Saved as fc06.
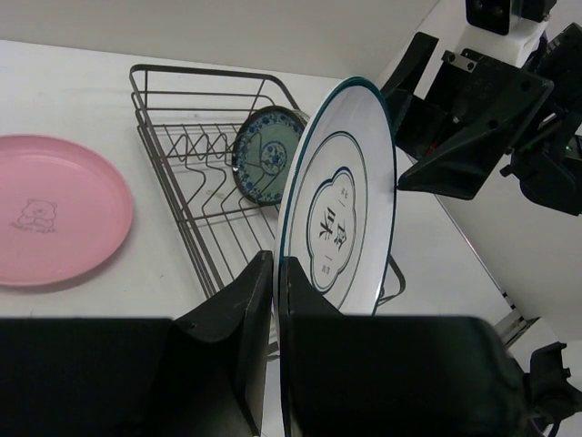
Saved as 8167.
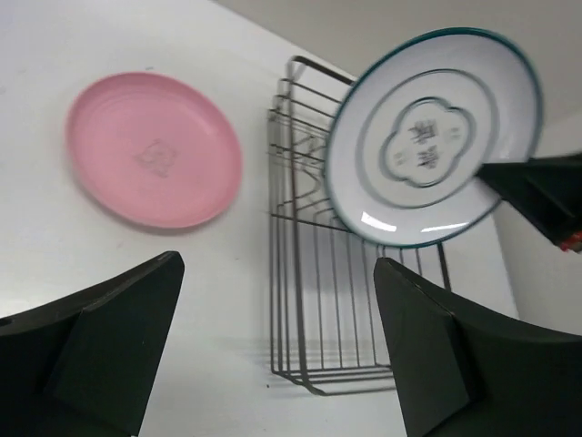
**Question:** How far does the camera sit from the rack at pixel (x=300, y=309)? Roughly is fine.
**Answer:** 17 inches.

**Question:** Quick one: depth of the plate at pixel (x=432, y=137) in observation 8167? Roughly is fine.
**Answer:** 11 inches from the camera.

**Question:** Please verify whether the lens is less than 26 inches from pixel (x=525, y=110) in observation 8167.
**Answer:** Yes

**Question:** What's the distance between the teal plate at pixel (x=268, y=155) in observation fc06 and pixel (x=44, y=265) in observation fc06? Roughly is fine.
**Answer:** The distance is about 13 inches.

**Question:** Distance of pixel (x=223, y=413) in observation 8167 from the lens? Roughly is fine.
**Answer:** Approximately 15 inches.

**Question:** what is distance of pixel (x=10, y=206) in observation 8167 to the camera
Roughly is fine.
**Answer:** Pixel (x=10, y=206) in observation 8167 sits about 13 inches away.

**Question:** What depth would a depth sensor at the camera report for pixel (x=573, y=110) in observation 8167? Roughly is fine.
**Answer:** It's 32 inches away.

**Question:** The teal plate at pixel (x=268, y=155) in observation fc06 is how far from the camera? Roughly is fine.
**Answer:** Estimated at 22 inches.

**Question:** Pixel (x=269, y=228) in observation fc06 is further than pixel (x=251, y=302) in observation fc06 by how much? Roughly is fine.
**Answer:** Pixel (x=269, y=228) in observation fc06 is farther by 19 inches.

